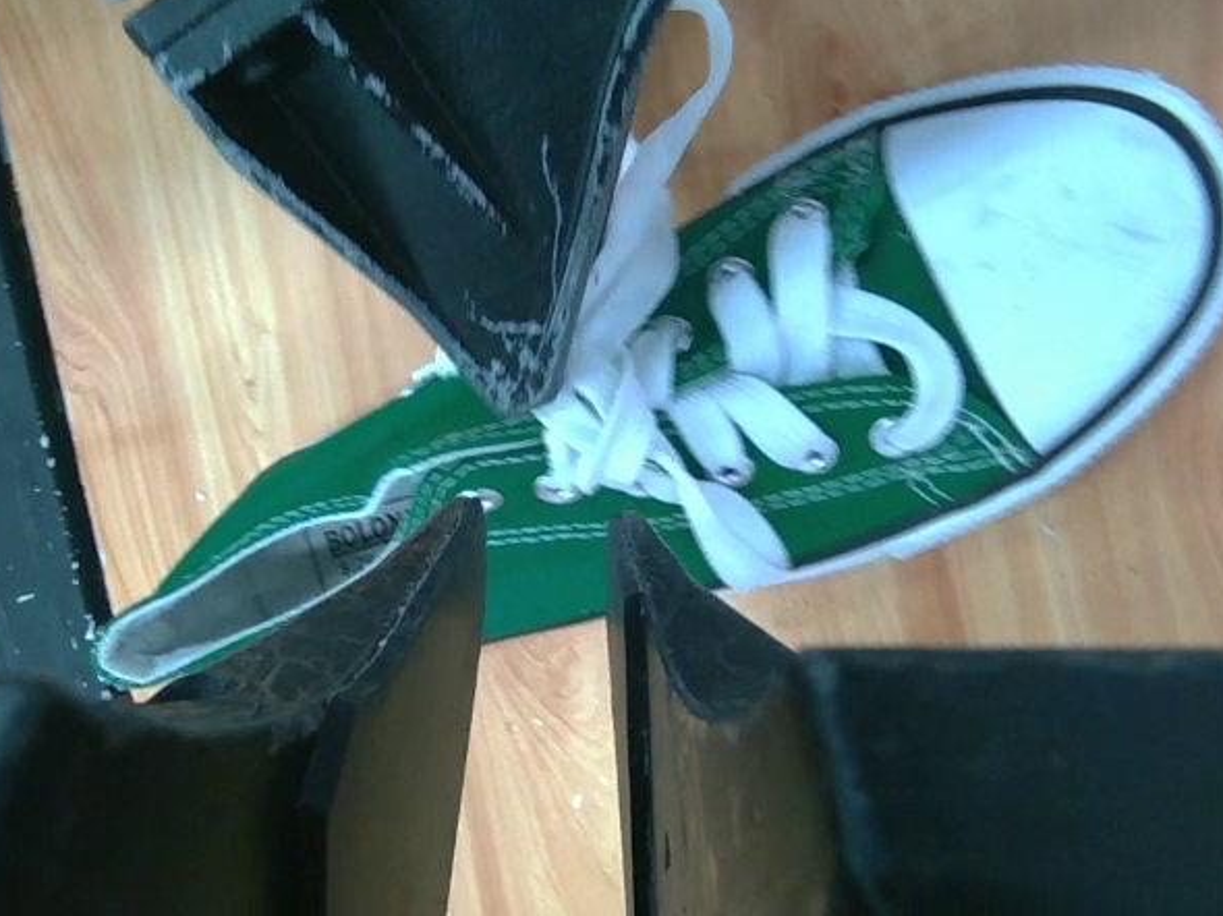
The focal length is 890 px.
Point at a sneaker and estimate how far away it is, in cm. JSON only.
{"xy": [875, 351], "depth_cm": 17.6}
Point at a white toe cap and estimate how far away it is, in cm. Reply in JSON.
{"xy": [1054, 199], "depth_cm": 16.3}
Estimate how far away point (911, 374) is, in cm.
17.4
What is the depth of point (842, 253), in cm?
17.4
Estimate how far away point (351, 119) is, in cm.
12.9
